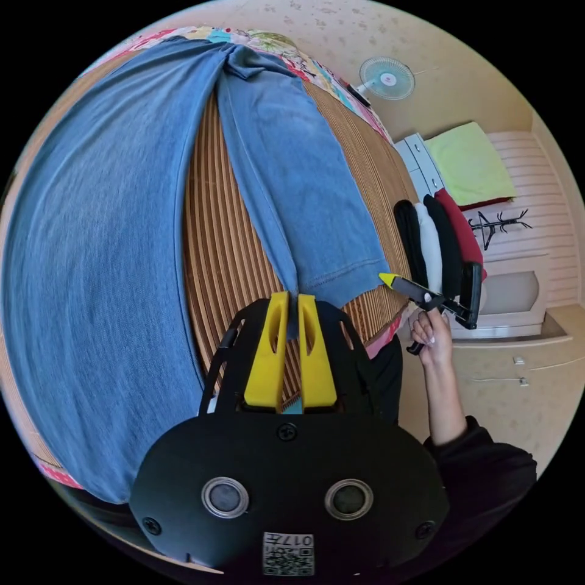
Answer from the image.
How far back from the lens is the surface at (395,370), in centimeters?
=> 41 cm
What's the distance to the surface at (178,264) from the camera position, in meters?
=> 0.12 m
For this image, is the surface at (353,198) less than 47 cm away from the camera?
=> yes
